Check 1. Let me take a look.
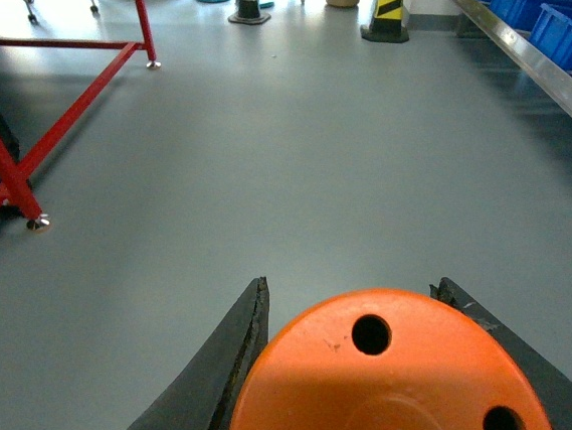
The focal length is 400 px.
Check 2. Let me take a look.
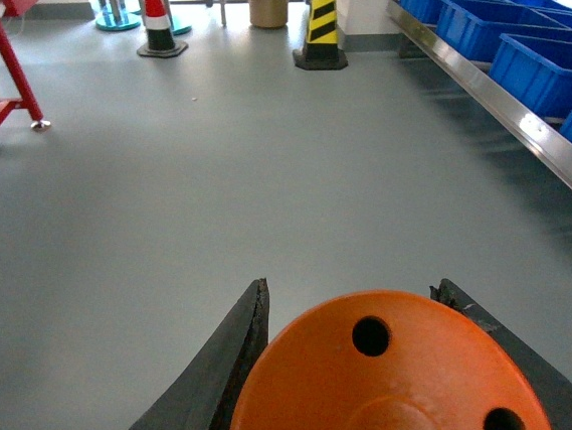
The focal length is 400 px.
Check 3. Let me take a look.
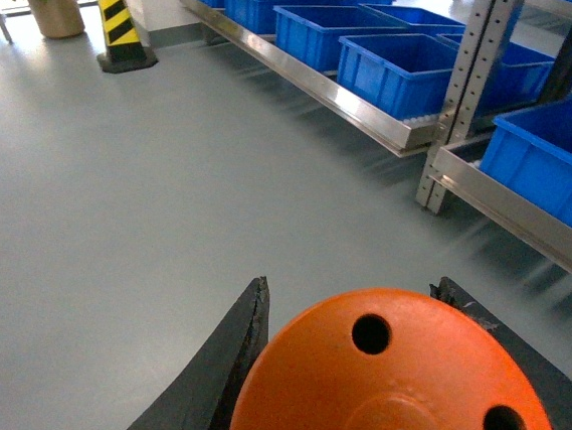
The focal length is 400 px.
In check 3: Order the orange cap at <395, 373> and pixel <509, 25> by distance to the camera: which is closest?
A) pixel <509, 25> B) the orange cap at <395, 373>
B
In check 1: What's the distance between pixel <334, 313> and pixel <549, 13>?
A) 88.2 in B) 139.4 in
A
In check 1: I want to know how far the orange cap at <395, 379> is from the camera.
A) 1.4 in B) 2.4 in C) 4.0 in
B
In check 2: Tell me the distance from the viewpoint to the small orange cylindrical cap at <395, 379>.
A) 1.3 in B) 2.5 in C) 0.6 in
B
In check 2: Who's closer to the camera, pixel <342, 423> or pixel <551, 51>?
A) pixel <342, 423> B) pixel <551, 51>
A
